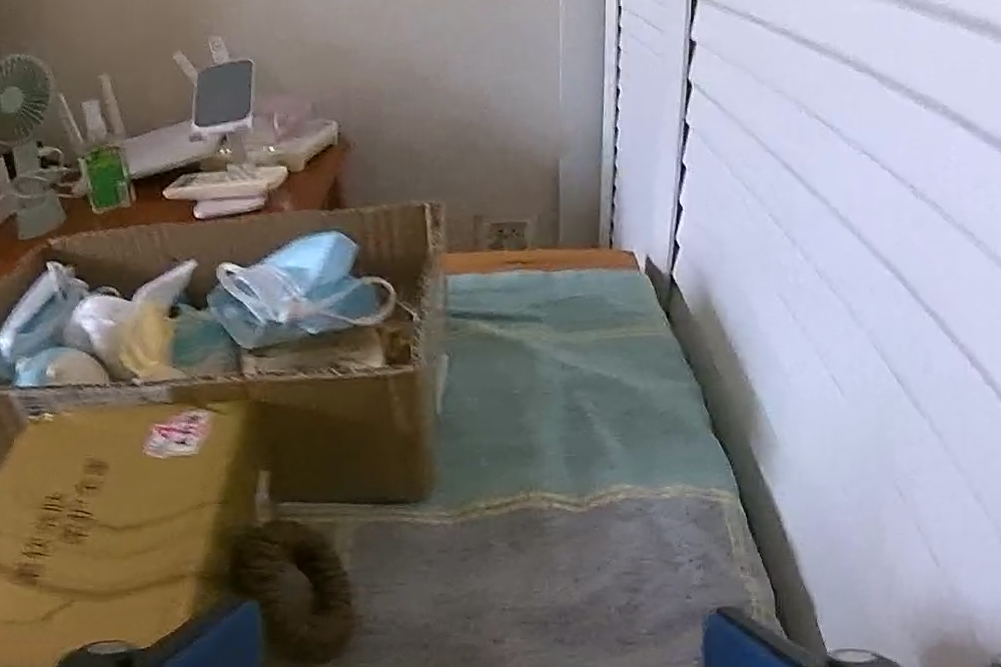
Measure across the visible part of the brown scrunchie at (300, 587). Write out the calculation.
Physical size ≈ 4.8 cm
Opposite edges: (256, 525), (339, 654)
Size in the image = √((339 - 256)² + (654 - 525)²) = 153 px
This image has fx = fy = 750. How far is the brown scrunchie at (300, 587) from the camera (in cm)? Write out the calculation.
Depth = focal length · physical size / size in the image = 750 · 4.8 / 153 = 23.5 cm
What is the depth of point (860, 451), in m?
0.214
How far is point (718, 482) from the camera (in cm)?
28.6
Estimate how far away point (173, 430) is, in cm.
23.4
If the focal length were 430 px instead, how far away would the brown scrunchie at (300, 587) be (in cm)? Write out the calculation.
Depth = focal length · physical size / size in the image = 430 · 4.8 / 153 = 13.5 cm
